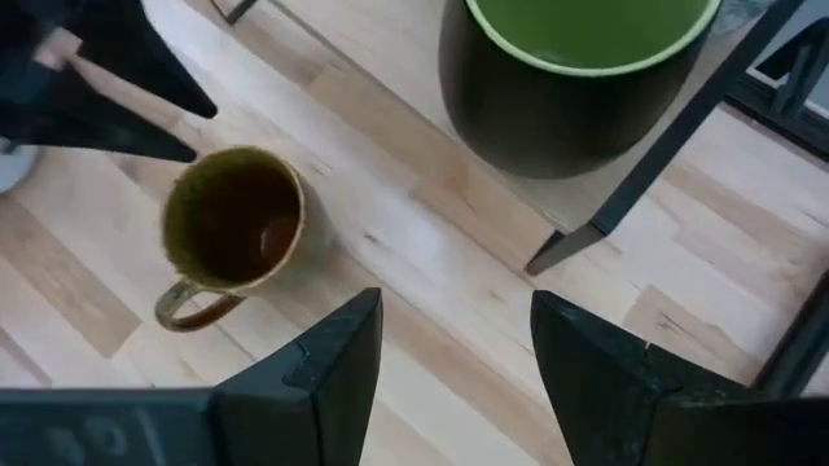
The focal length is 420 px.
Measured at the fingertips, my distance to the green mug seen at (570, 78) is 7.6 centimeters.
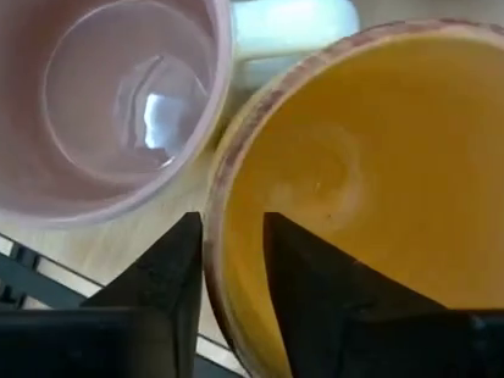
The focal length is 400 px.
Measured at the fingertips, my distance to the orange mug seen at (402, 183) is 7.5 centimeters.
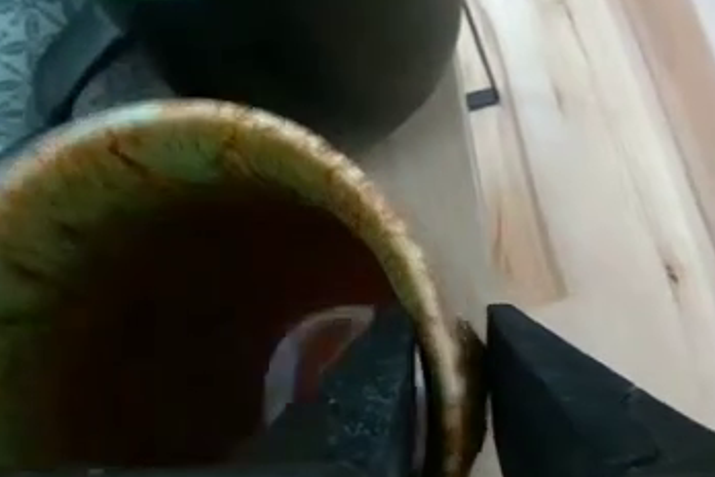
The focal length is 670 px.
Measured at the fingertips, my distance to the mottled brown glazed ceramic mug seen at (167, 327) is 8.2 centimeters.
